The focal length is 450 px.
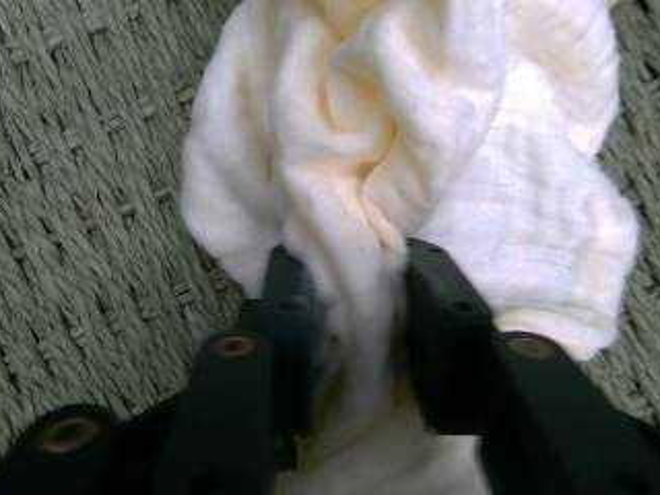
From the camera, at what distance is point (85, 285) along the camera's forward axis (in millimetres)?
117

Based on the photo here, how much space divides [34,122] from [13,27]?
0.084ft

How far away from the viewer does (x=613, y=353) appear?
12.7 cm

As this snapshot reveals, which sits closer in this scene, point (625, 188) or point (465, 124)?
point (465, 124)

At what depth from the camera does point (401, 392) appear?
0.095 meters

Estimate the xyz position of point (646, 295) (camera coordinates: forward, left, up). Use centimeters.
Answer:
(12.6, -8.8, -1.3)

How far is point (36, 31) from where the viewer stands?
0.115m

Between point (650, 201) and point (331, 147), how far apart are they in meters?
0.094

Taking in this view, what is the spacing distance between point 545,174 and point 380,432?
6.5 cm

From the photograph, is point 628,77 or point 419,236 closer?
point 419,236

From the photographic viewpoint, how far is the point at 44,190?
11.6 cm

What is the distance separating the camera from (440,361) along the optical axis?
76mm

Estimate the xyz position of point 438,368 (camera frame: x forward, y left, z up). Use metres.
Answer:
(0.077, -0.018, -0.021)

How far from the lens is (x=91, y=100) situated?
117 millimetres

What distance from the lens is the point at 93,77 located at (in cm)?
11.7

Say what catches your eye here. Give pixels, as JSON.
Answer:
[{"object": "cloth", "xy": [456, 163]}]

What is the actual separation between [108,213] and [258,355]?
7.4cm

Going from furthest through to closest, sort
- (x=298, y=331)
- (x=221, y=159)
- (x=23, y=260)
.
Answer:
(x=23, y=260)
(x=221, y=159)
(x=298, y=331)
